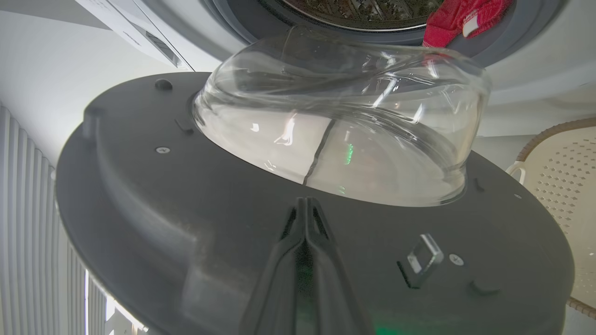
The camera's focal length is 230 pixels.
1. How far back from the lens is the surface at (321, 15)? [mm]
367mm
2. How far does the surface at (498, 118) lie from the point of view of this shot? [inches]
15.4in
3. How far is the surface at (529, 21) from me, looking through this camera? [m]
0.189m
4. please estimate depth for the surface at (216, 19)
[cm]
25.7cm
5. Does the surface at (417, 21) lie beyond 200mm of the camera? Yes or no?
Yes
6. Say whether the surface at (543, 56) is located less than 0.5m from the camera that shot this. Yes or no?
Yes
